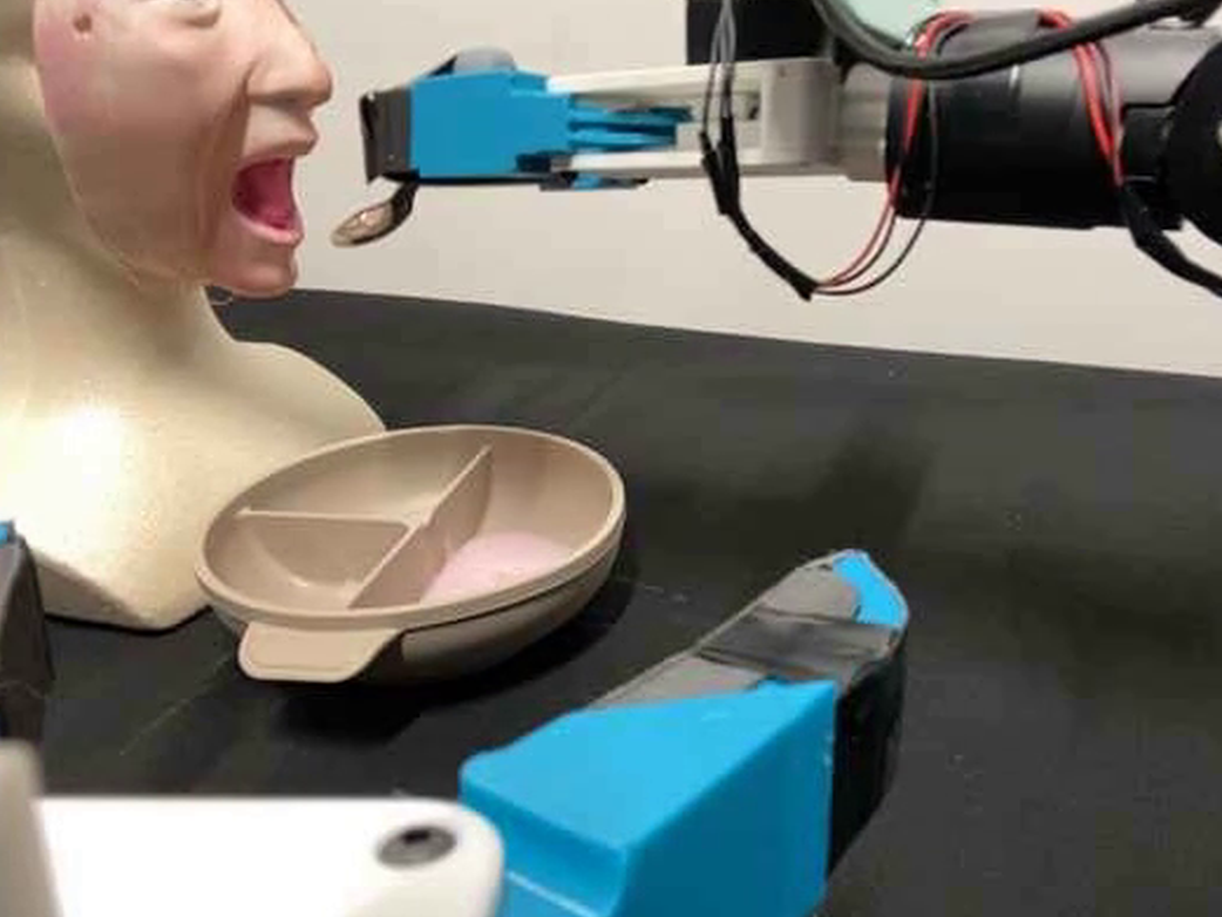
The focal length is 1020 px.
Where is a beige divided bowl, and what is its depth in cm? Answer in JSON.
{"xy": [322, 561], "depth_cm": 42.3}
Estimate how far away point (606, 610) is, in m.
0.430
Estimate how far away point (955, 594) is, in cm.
43.3
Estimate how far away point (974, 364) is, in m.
0.661
